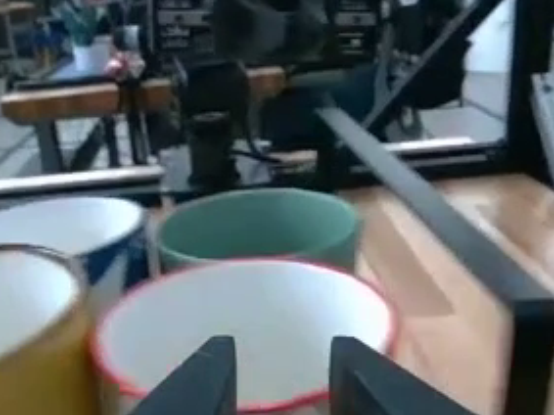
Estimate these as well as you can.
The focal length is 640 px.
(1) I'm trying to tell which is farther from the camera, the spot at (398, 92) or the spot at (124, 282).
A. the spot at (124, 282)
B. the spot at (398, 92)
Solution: B
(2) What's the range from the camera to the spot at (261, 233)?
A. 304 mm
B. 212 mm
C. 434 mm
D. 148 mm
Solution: A
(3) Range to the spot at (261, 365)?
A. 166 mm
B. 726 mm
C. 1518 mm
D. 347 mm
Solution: A
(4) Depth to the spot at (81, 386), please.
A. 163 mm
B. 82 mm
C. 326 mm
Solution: A
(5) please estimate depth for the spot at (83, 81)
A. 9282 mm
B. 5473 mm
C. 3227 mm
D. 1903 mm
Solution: D
